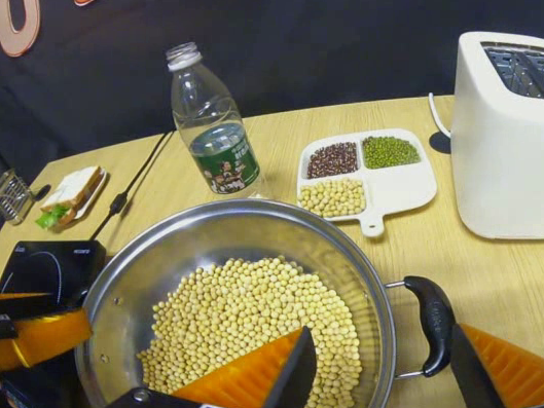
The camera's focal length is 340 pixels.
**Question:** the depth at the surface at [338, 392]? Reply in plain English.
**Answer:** Close to 19.8 cm.

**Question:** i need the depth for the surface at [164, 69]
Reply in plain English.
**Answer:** Estimated at 63.0 cm.

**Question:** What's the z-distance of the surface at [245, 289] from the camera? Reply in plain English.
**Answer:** The surface at [245, 289] sits about 29.5 cm away.

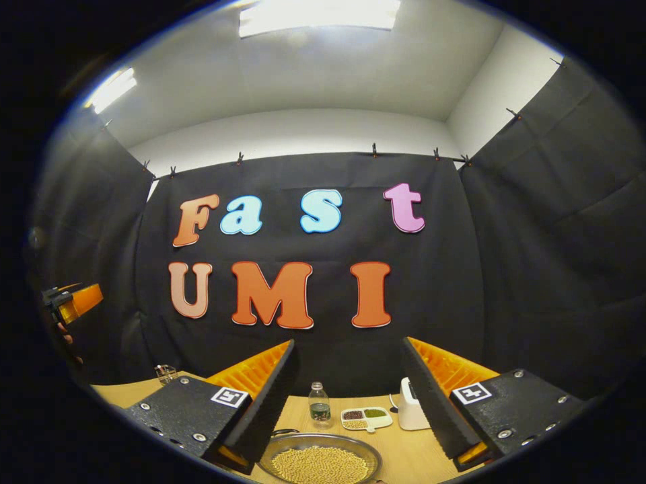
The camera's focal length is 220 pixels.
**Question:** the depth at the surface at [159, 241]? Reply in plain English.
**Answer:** Close to 91.4 cm.

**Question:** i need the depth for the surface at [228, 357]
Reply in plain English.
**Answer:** Estimated at 75.2 cm.

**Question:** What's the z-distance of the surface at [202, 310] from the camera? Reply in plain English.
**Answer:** The surface at [202, 310] sits about 81.1 cm away.

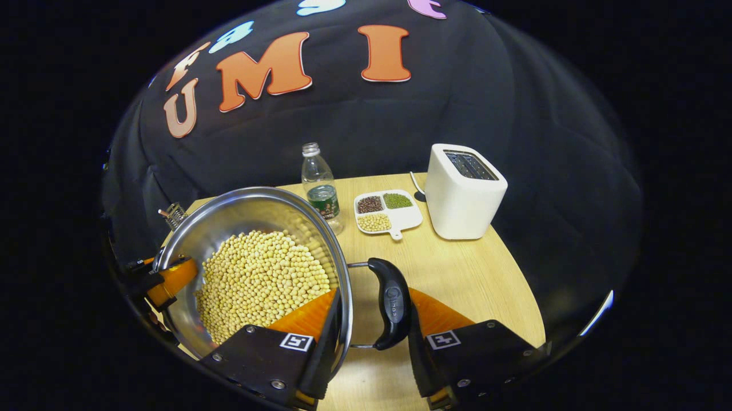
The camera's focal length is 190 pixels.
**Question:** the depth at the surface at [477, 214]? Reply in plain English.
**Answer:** Close to 31.6 cm.

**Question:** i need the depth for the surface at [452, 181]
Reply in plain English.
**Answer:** Estimated at 29.4 cm.

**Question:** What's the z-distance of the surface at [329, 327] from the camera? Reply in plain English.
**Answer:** The surface at [329, 327] sits about 8.7 cm away.

